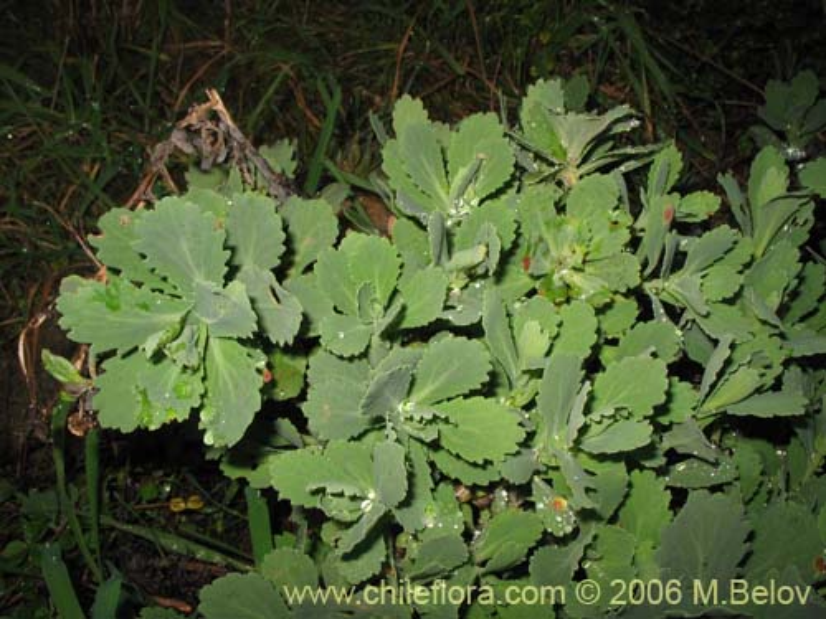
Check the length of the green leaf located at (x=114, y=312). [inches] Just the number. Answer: 2.2
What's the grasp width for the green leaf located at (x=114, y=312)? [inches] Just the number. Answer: 1.2
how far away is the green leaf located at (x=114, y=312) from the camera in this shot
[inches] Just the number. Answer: 20.4
